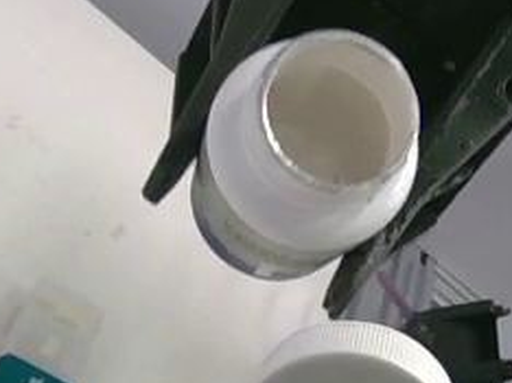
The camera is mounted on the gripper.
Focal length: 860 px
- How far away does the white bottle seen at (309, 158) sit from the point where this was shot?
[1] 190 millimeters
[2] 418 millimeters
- [1]
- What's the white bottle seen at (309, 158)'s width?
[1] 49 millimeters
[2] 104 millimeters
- [1]
